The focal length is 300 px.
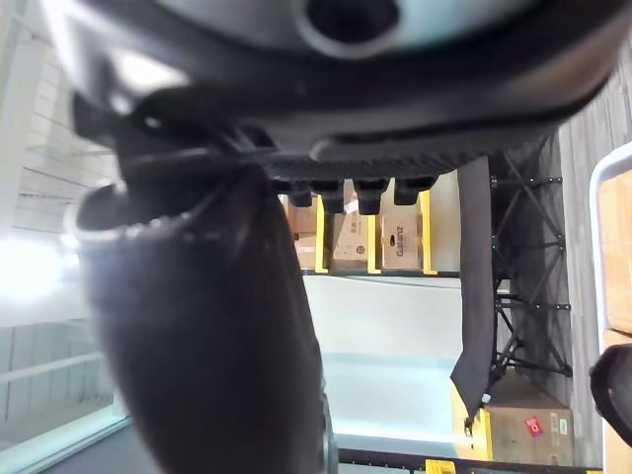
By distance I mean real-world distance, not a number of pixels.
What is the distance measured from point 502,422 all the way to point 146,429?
71.34 inches

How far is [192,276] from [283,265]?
0.062ft

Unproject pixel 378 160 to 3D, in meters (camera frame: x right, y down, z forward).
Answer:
(0.011, -0.017, 0.061)

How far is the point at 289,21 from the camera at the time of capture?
0.04m

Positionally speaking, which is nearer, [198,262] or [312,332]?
[198,262]

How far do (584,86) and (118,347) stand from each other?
0.286 feet

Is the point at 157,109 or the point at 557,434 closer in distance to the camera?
the point at 157,109

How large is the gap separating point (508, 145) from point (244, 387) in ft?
0.23

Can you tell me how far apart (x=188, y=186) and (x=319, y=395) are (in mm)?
58

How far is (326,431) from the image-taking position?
82mm

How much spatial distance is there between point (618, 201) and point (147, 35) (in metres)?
0.51

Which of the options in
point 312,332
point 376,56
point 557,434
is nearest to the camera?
point 376,56

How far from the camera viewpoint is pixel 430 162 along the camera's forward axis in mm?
67

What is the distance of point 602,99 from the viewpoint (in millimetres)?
1082

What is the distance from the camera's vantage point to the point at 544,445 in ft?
4.49

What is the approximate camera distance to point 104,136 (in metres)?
0.05

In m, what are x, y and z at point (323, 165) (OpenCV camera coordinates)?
(0.000, -0.016, 0.061)

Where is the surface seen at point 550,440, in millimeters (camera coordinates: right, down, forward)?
(1054, 922, 1367)

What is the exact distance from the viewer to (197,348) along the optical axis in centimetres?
5.0

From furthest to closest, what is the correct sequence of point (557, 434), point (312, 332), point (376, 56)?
point (557, 434), point (312, 332), point (376, 56)

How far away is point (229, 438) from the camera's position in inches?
2.26

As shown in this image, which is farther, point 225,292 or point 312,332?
point 312,332

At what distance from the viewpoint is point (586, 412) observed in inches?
45.16
